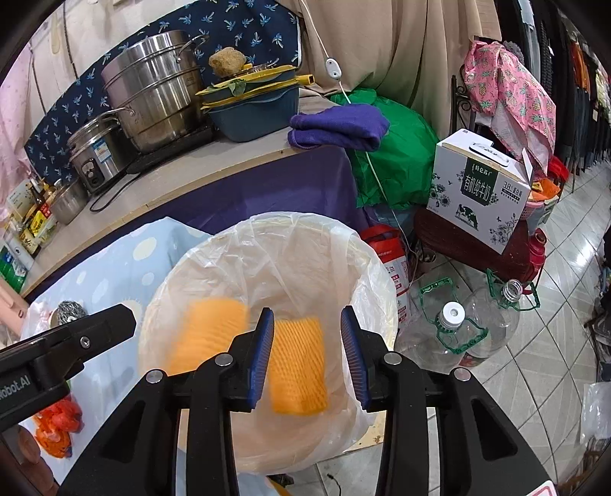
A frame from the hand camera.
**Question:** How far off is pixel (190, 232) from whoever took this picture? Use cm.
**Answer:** ~40.2 centimeters

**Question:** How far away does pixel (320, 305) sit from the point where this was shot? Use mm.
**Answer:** ~340 millimeters

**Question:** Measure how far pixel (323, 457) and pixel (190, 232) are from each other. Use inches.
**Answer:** ~16.1 inches

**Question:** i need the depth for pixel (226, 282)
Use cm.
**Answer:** ~29.6 centimeters

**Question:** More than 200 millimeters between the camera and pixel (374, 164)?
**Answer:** yes

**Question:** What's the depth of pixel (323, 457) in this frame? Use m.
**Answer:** ~0.106 meters

